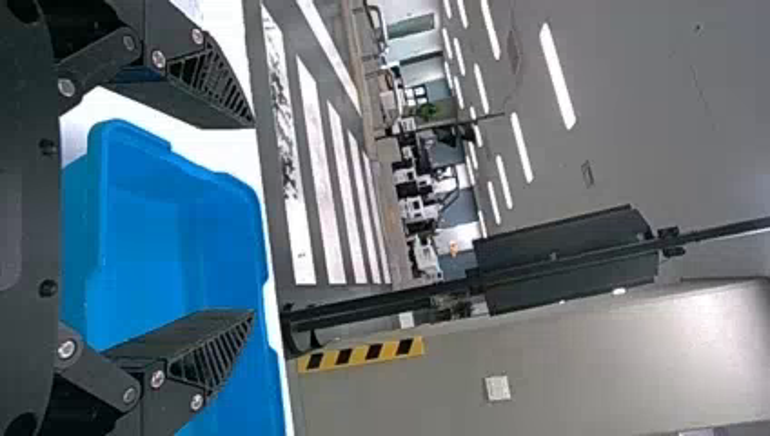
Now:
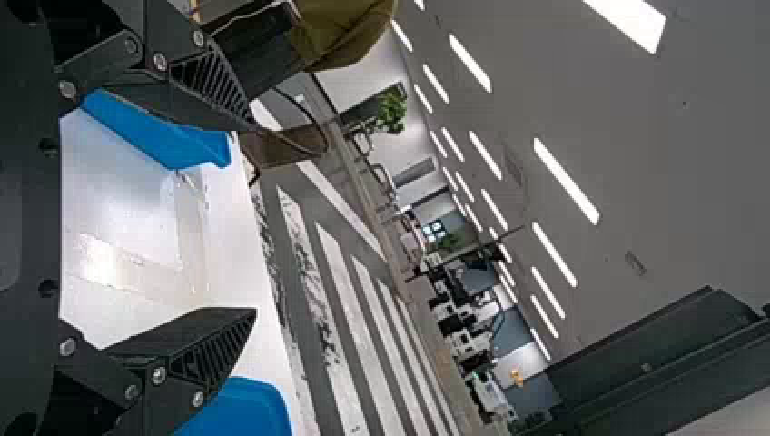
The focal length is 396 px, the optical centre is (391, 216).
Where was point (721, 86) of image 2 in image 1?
[740, 19]
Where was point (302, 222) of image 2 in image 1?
[282, 52]
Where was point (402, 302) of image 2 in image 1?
[367, 158]
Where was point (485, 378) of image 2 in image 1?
[425, 243]
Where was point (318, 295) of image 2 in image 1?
[287, 131]
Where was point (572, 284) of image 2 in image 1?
[528, 180]
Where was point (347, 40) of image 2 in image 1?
out of view
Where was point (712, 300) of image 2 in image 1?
[625, 216]
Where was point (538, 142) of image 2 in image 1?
[546, 30]
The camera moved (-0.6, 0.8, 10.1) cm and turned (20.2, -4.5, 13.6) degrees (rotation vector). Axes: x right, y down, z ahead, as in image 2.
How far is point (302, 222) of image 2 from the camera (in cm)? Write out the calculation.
Match in image 1: (282, 52)
Lens distortion: small
Corrected for the turn = (282, 52) rotated by (-20.2, 4.5, -13.6) degrees = (304, 224)
Disparity in x = 304 - 302 = 2 px, too small to triangulate
Depth by eye ≈ 366.2 cm
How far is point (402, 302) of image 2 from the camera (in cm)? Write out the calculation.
Match in image 1: (367, 158)
Lens distortion: small
Corrected for the turn = (367, 158) rotated by (-20.2, 4.5, -13.6) degrees = (402, 302)
Disparity in x = 402 - 402 = 0 px, too small to triangulate
Depth by eye ≈ 661.4 cm
